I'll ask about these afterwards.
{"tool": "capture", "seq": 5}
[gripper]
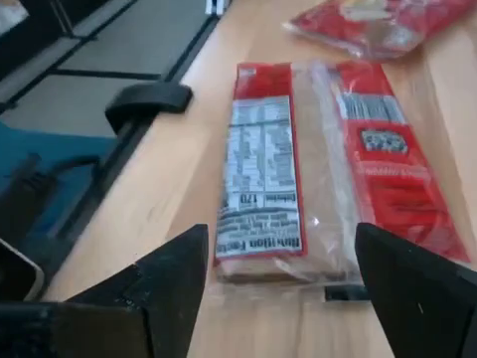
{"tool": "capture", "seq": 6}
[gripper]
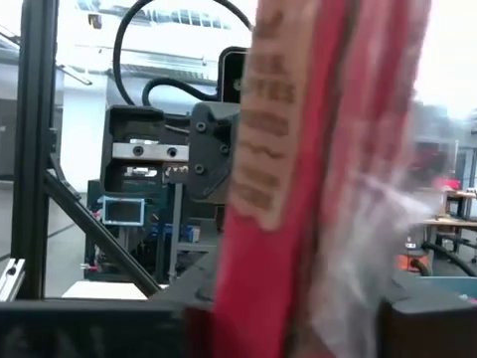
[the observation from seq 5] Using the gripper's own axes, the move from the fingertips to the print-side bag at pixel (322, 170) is 2 centimetres to the right, 0 centimetres up and 5 centimetres forward.
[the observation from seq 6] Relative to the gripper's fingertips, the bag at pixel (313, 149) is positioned 0 centimetres to the right, 4 centimetres up and 4 centimetres back.
